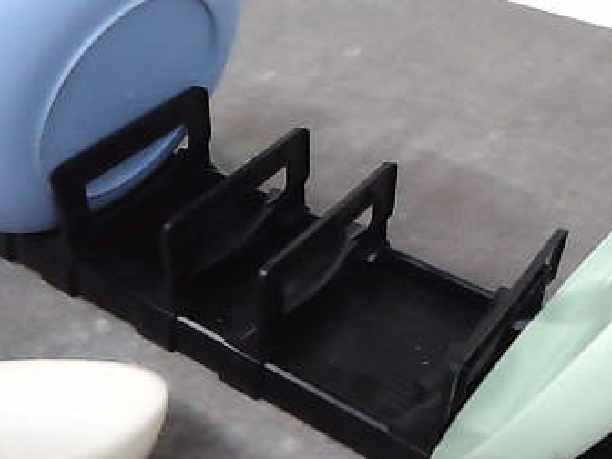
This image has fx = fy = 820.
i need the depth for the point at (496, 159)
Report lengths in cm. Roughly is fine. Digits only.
54
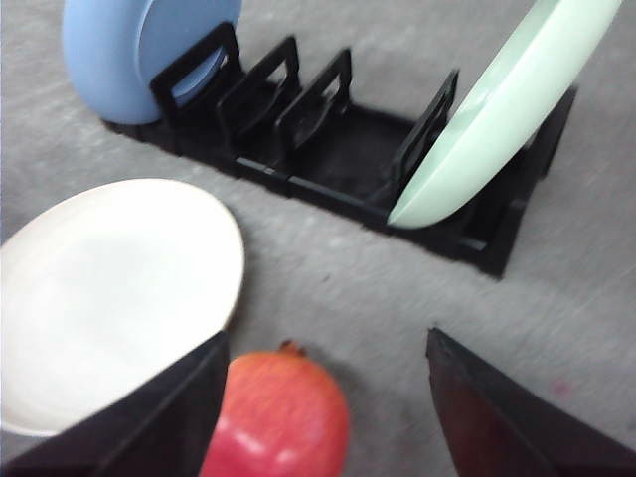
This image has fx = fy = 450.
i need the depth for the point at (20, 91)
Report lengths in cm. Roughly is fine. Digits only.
53
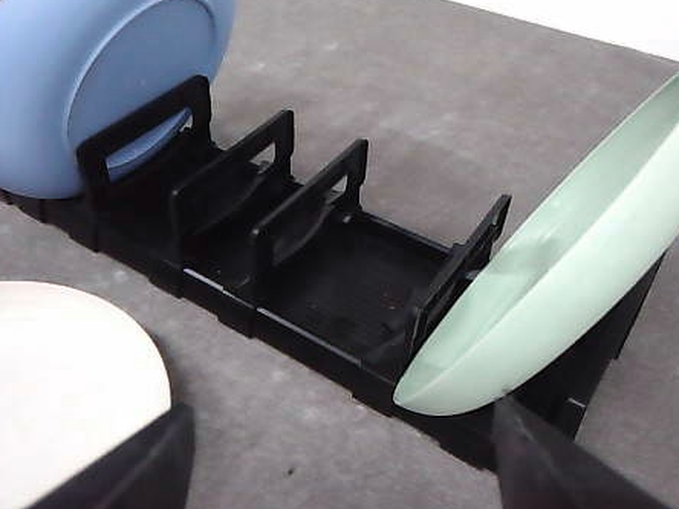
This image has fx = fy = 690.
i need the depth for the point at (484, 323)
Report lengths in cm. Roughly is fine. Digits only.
36
